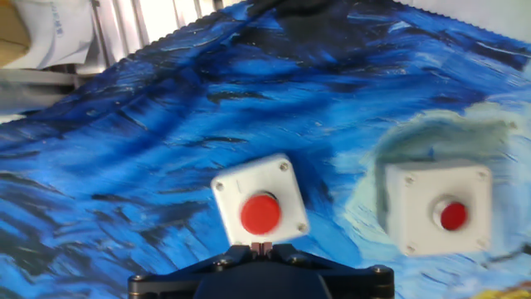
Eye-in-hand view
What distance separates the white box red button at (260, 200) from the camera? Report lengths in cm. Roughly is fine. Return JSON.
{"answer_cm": 30}
